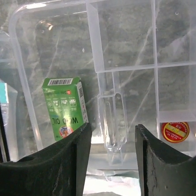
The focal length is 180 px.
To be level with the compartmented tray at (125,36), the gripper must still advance 6.5 centimetres.
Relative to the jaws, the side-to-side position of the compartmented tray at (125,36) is 0.8 centimetres right.
